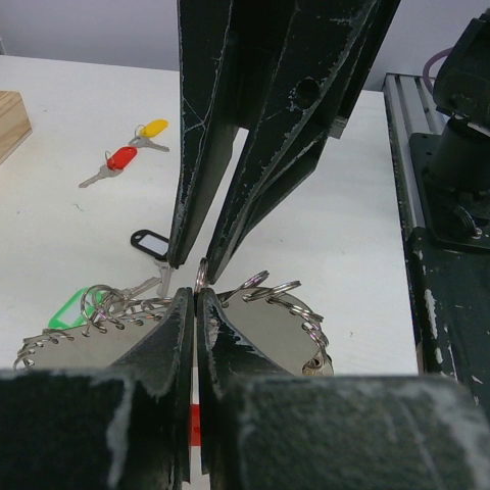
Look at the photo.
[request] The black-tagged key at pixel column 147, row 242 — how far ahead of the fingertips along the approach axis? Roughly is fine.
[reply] About 6 inches
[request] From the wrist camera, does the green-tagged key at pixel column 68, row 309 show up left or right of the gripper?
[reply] Left
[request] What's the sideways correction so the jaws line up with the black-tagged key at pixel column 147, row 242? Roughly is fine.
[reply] Left by 2 inches
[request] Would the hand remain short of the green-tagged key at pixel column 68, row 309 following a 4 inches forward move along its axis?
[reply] Nope
